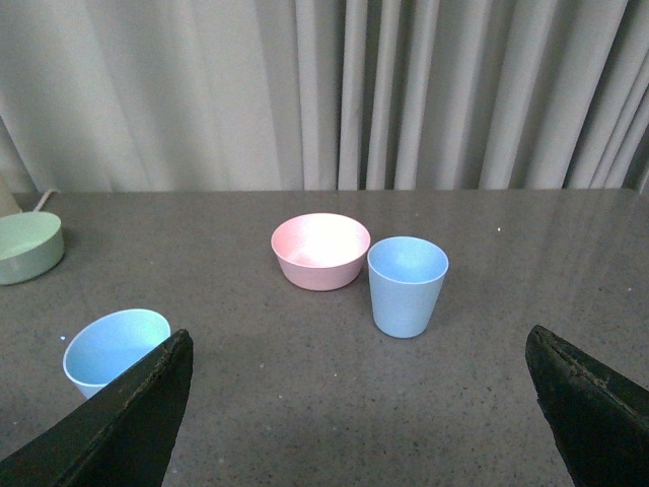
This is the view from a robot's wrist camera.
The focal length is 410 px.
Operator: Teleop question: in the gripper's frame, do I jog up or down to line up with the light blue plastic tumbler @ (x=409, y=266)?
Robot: down
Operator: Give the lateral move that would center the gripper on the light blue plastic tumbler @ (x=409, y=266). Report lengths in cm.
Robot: right 8.0
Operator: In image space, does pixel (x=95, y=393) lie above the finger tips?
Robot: no
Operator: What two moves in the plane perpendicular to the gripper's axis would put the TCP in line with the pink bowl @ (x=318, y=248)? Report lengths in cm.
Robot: left 1.7 / down 20.1
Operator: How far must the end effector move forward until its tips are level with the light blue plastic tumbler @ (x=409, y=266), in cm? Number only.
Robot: 28.6
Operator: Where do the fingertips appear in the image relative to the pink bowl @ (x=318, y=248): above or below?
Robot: below
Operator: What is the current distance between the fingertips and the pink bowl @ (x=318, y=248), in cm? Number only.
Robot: 44.2
